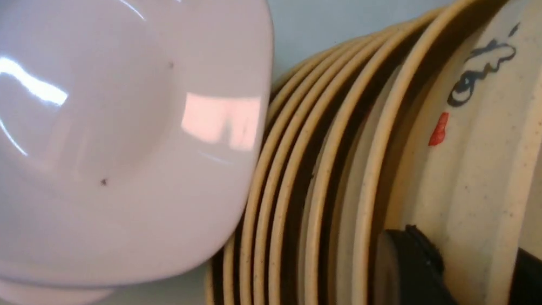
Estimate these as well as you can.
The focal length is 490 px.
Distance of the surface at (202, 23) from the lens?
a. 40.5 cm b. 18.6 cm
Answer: b.
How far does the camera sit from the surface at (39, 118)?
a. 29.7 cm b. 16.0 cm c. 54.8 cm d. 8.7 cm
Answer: b.
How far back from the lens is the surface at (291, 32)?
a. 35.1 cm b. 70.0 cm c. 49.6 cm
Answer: a.
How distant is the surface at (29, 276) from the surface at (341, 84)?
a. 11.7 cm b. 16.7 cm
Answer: a.
